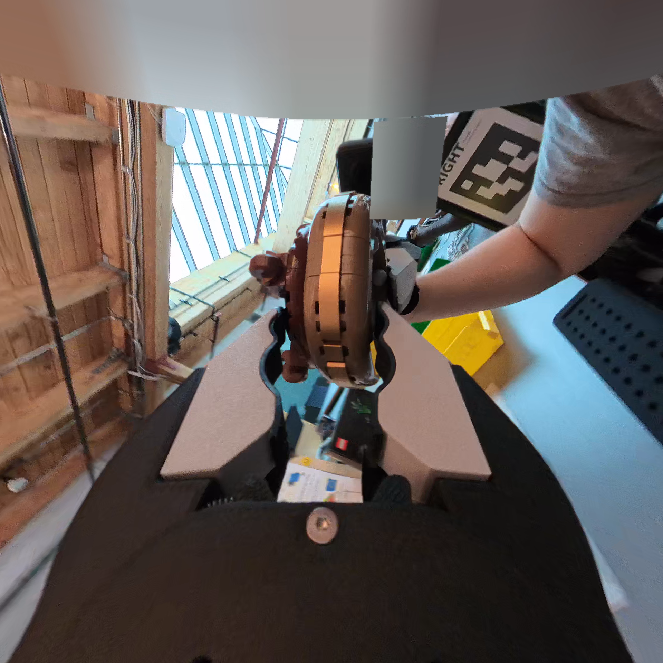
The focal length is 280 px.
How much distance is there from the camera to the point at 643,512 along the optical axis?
0.292 m

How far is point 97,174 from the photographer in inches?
92.48

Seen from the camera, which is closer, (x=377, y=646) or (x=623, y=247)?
(x=377, y=646)

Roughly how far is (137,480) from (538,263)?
0.408m

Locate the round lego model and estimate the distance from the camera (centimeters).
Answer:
[333, 297], 11.0 centimeters

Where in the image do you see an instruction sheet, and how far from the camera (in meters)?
(319, 480), 0.698 meters

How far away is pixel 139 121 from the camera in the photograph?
2056 mm

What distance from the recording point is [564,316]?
19.08 inches

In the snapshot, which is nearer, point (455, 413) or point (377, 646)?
point (377, 646)

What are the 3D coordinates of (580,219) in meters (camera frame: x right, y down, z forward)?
(0.256, -0.116, 0.286)

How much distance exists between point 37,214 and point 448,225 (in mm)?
2892

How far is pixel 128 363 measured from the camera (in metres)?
3.437

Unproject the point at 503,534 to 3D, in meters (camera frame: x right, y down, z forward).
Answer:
(0.032, 0.038, 0.052)

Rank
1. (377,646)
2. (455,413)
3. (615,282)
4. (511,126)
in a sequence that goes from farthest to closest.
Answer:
(511,126)
(615,282)
(455,413)
(377,646)

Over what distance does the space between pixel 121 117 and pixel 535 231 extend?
9.434ft

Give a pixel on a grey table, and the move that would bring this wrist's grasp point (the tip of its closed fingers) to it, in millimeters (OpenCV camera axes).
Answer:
[556,412], offset (357, 143, 288)

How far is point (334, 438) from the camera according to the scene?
0.689 meters

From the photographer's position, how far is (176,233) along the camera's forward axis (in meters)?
4.697

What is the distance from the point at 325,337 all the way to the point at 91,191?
331.9cm

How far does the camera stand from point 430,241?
114.2 cm

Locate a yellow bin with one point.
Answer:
(462, 340)

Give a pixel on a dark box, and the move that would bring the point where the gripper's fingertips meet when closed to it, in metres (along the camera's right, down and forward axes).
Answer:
[351, 430], offset (0.052, 0.268, 0.557)

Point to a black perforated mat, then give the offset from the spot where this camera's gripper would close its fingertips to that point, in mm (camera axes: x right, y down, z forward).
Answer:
(617, 340), offset (387, 27, 223)
